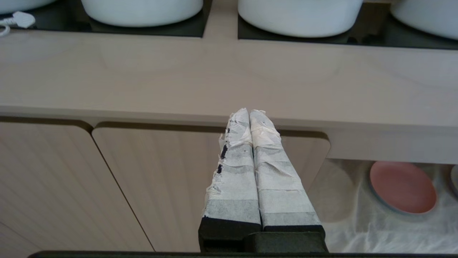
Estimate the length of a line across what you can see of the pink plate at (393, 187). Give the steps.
True span ≈ 20.2 cm
Endpoints: (371, 186), (435, 189)
Apparent span = √((435 - 371)² + (189 - 186)²) = 64 px
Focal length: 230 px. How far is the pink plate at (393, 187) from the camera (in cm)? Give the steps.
Depth = focal length × true span / apparent span = 230 × 20.2 / 64 = 72.6 cm
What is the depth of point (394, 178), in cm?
77.9
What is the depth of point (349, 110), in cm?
34.5
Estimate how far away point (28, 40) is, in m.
0.459
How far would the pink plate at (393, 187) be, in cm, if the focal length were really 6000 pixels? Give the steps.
Depth = focal length × true span / apparent span = 6000 × 20.2 / 64 = 1893.8 cm
